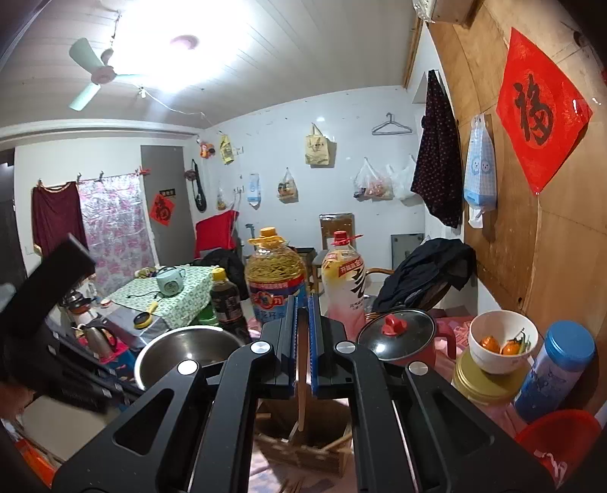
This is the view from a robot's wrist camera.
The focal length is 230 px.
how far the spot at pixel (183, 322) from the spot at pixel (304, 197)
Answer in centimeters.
180.9 centimeters
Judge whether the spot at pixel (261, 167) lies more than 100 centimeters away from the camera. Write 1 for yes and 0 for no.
1
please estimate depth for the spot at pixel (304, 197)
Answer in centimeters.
261.2 centimeters
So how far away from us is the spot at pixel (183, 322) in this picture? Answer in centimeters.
154.5 centimeters
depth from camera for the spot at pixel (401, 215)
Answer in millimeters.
2331 millimeters
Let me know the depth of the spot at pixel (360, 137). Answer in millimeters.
2234 millimeters
